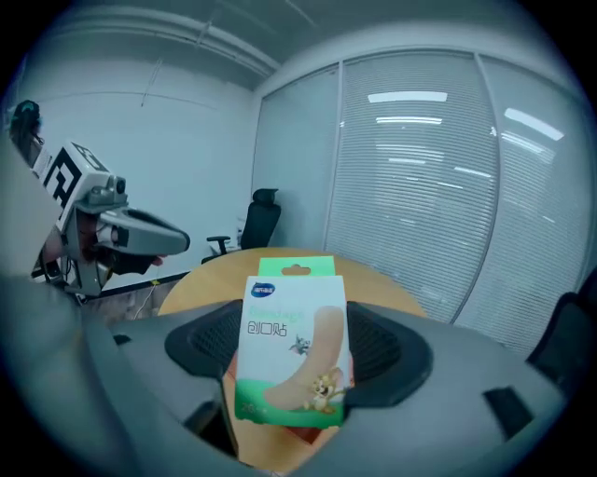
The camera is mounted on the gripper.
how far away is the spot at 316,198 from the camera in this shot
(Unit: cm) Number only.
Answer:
114.2
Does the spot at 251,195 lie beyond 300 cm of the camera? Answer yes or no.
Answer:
No
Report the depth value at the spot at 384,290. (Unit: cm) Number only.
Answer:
57.0
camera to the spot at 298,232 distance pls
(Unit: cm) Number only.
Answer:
131.3
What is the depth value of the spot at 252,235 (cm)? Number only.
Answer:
138.3
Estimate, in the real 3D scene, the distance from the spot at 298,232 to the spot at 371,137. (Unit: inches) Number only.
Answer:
38.0
